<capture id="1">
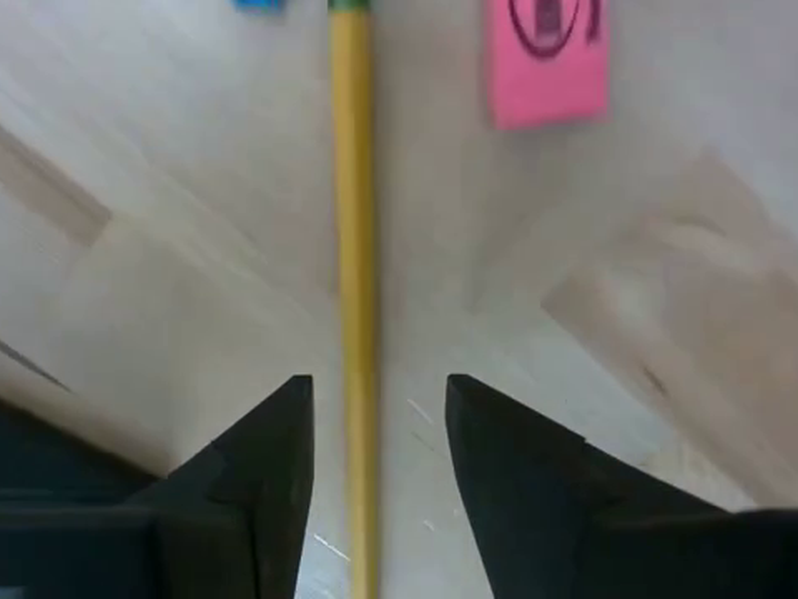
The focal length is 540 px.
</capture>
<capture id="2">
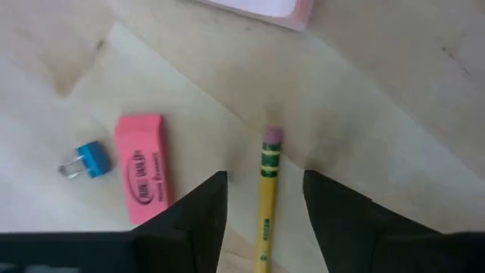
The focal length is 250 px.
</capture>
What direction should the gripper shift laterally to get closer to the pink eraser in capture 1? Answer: right
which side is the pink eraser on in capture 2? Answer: left
